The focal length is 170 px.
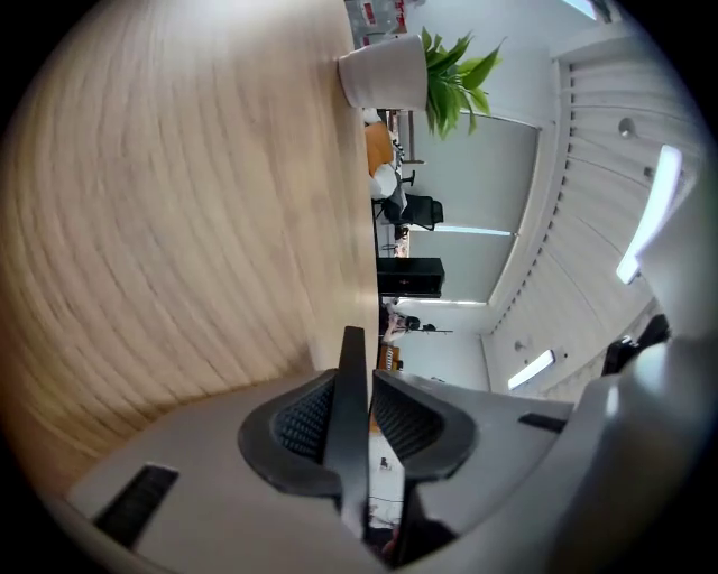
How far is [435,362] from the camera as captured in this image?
145.20 inches

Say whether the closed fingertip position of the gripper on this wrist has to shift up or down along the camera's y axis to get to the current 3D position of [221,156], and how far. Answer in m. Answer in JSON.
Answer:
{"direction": "up", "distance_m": 0.105}

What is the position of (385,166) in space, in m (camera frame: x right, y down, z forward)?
(0.267, -1.213, 1.492)

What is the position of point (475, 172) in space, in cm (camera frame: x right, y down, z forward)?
(169.4, -167.3, 190.7)

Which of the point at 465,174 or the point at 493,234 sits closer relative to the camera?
the point at 465,174

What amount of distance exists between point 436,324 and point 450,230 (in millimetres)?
2464

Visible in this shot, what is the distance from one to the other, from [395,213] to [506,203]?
1.982m

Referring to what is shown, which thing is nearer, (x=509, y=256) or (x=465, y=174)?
(x=465, y=174)

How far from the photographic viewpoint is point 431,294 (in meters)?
2.275

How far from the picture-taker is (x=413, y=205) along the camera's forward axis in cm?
224.4

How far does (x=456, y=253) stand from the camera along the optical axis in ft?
9.462

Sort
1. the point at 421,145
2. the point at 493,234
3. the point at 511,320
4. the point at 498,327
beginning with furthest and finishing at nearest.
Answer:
the point at 498,327 → the point at 511,320 → the point at 493,234 → the point at 421,145

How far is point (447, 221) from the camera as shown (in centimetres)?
255.2

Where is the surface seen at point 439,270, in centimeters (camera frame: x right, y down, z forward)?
(105.3, -20.6, 209.8)

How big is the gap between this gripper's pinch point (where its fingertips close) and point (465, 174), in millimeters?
2962

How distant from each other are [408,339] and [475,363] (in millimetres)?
1789

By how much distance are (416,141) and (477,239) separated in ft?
6.221

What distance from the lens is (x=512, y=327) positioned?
2815mm

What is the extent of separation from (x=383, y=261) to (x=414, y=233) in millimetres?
951

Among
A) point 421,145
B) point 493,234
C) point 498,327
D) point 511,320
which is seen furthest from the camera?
point 498,327

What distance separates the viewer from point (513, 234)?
2.319 metres

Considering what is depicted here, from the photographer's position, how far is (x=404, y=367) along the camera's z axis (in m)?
3.750

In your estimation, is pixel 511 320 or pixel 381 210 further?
pixel 511 320

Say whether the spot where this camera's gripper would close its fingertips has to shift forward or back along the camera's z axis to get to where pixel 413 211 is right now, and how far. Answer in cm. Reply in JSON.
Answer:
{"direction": "forward", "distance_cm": 213.7}

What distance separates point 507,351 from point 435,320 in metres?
1.816

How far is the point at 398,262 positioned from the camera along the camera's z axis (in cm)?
232.3

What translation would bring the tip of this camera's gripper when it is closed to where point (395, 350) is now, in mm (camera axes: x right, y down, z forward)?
(800, 1366, 3462)
